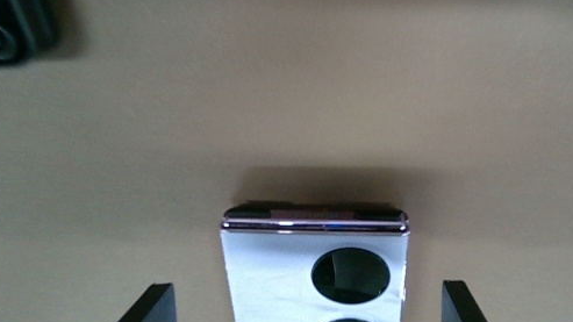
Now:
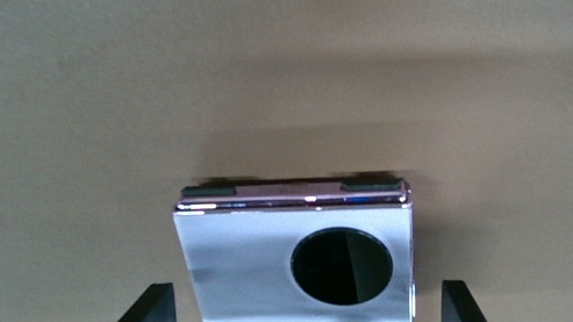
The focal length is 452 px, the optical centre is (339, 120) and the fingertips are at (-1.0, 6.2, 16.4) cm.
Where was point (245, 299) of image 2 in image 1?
[271, 296]
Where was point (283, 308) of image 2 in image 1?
[300, 305]
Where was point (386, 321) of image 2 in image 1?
[381, 317]
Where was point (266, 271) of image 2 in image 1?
[291, 277]
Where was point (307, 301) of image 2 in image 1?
[320, 300]
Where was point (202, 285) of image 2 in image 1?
[238, 284]
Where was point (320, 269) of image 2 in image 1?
[333, 277]
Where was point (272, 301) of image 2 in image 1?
[292, 299]
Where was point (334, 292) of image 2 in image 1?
[342, 294]
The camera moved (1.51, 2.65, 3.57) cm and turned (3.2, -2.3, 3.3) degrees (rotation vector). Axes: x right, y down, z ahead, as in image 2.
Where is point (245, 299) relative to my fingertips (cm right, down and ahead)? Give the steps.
Match in image 1: (271, 296)
Lens distortion: small
Without the rotation = (271, 296) rotated by (-3.2, 2.3, -3.3) degrees = (299, 328)
Parallax in x = 299 - 245 = 54 px
Pixels from centre = 299 - 339 = -40 px
Depth = (focal length * move right - pixels from centre * move ahead) / parallax = (452 * 1.51 - (-40) * 3.57) / 54 = (682.52 - (-142.8)) / 54 = 825.32 / 54 = 15.3 cm
Right of the camera = (x - centre x) * depth / focal length = (245 - 339) * 15.3 / 452 = -3.2 cm
Down from the camera = (y - centre y) * depth / focal length = (299 - 120) * 15.3 / 452 = 6.1 cm
Offset = (right, down, depth) - fingertips = (-3.2, 6.1, 15.3) - (-1.0, 6.2, 16.4) = (-2.2, -0.1, -1.1) cm
Between the fingers? maybe
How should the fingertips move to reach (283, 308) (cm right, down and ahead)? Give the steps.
Match in image 1: (300, 305)
Lens distortion: small
Without the rotation = (300, 305) rotated by (-3.2, 2.3, -3.3) degrees = (329, 336)
Parallax in x = 329 - 283 = 46 px
Pixels from centre = 329 - 339 = -10 px
Depth = (focal length * move right - pixels from centre * move ahead) / parallax = (452 * 1.51 - (-10) * 3.57) / 46 = (682.52 - (-35.7)) / 46 = 718.22 / 46 = 15.6 cm
Right of the camera = (x - centre x) * depth / focal length = (283 - 339) * 15.6 / 452 = -1.9 cm
Down from the camera = (y - centre y) * depth / focal length = (308 - 120) * 15.6 / 452 = 6.5 cm
Offset = (right, down, depth) - fingertips = (-1.9, 6.5, 15.6) - (-1.0, 6.2, 16.4) = (-0.9, 0.3, -0.8) cm
Between the fingers? yes
